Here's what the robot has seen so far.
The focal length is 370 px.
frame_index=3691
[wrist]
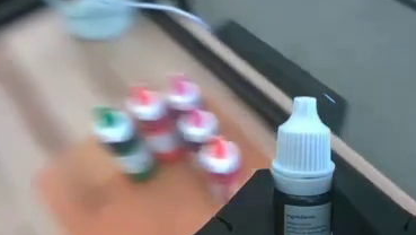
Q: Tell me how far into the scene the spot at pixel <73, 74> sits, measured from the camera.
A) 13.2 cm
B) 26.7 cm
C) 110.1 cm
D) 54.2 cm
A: D
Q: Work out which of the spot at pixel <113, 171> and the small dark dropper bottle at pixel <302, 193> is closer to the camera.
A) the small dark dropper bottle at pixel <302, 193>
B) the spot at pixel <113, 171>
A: A
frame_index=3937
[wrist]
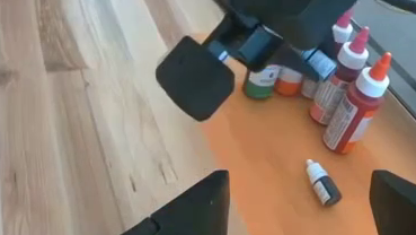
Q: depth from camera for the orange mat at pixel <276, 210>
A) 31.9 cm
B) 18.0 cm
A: A
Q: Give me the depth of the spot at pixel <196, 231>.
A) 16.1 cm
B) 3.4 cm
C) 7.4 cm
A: C
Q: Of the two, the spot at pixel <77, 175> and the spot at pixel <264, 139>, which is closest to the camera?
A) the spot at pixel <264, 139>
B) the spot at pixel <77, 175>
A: B
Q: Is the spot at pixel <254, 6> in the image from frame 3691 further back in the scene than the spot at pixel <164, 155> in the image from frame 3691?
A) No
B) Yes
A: B
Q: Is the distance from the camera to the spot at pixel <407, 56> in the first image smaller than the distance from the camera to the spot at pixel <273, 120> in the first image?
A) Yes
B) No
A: B
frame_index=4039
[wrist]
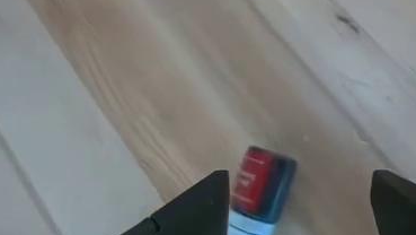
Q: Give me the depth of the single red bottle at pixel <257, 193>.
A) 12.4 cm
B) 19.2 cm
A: A
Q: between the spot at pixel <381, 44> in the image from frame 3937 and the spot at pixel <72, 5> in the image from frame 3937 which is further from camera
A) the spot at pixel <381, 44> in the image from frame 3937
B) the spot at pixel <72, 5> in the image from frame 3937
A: A
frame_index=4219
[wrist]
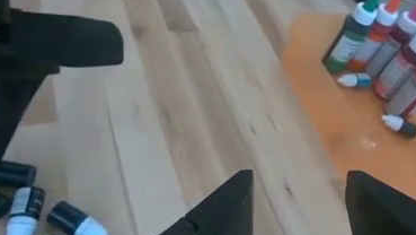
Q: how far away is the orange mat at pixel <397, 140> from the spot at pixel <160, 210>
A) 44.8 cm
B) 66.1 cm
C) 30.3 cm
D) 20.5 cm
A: C
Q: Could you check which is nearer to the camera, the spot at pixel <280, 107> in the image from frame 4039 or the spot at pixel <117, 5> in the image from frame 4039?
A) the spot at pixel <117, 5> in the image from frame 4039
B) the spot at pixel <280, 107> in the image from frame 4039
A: B
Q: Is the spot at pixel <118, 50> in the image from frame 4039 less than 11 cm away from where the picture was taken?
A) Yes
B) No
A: B
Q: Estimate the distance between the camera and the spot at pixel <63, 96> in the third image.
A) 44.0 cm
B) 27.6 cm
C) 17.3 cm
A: C
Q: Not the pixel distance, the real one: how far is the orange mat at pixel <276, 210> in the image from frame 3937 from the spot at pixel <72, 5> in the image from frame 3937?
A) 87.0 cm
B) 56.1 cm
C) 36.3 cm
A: C
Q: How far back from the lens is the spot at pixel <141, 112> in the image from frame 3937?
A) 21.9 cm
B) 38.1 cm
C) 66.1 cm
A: B
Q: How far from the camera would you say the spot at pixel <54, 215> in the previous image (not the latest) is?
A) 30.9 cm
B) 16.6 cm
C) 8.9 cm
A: B
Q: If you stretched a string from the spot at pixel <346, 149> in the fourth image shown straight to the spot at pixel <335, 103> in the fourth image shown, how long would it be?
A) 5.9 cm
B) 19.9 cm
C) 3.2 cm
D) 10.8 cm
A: A
